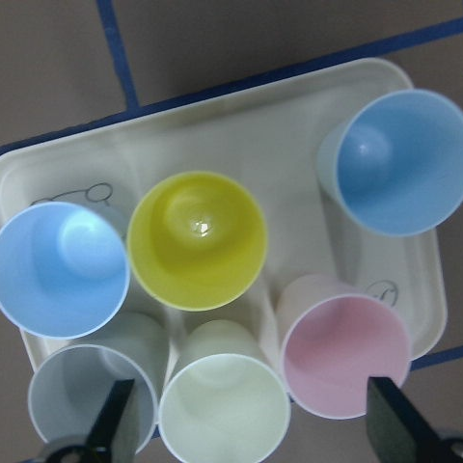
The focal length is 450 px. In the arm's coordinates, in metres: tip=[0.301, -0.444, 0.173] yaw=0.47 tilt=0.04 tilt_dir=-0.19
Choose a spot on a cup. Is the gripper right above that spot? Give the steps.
Cup: at (398, 164)
Going straight down, the gripper lands at: (226, 278)
Gap right in the picture ≈ 0.114 m
Gap up in the picture ≈ 0.080 m
Picture right, in the arm's axes = (cos(yaw), sin(yaw)) = (cos(0.47), sin(0.47)) = (0.892, 0.453)
Picture up, in the arm's axes = (-sin(yaw), cos(yaw)) = (-0.453, 0.892)
Move = gap right × picture right + gap up × picture up = 0.114 × (0.892, 0.453) + 0.080 × (-0.453, 0.892) = (0.065, 0.123) m
Goal = tip + move = (0.301, -0.444) + (0.065, 0.123) = (0.366, -0.321) m
Distance to move = √(0.065² + 0.123²) = 0.139 m
Lined up (within 0.02 m)? 0.139 ≥ 0.02, so no
